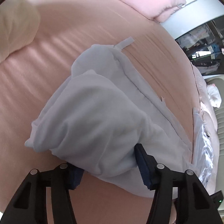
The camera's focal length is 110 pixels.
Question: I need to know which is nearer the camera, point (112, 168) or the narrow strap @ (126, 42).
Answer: That would be point (112, 168).

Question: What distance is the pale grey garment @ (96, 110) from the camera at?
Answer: That's 7.7 centimeters.

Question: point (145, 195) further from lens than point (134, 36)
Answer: No

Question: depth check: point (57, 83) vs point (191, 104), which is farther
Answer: Point (191, 104), I'd say.

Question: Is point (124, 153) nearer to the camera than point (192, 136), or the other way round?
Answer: Going with point (124, 153).

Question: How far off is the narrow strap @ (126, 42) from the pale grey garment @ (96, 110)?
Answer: They're about 20.3 centimeters apart.

